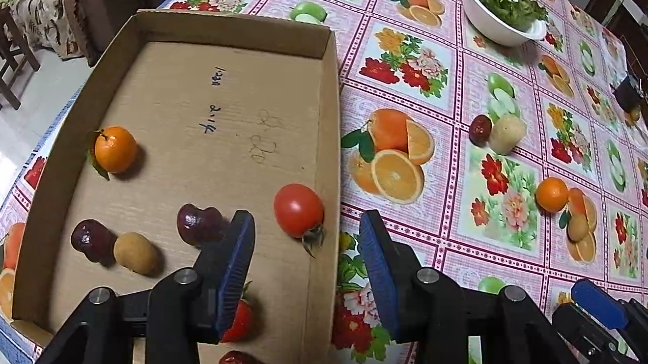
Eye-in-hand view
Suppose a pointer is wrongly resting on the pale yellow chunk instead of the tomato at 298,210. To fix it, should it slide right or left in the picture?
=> Left.
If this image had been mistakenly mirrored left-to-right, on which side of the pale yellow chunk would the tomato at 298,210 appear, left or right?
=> Right.
